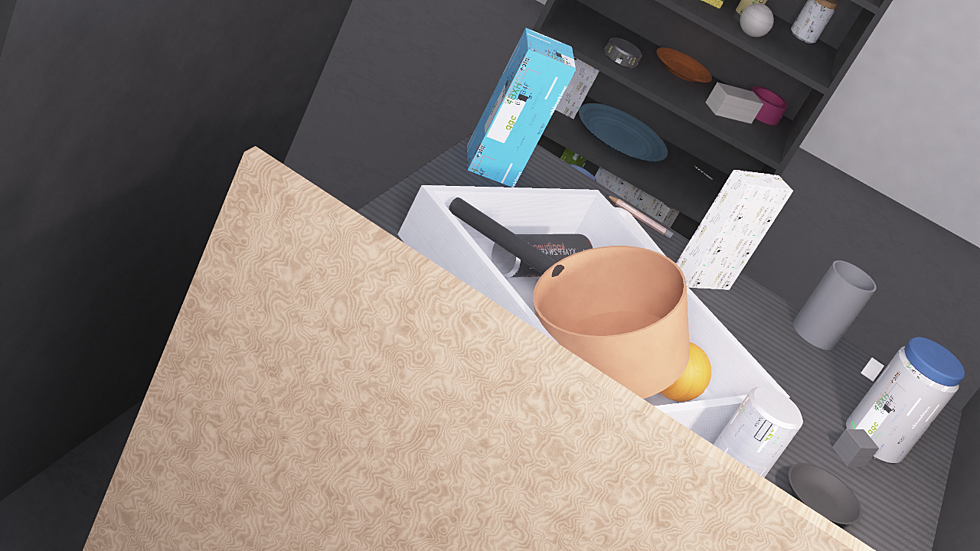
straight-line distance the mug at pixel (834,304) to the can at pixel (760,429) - 0.47m.
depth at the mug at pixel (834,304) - 1.95m.
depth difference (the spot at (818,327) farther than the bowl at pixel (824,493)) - 0.29m.
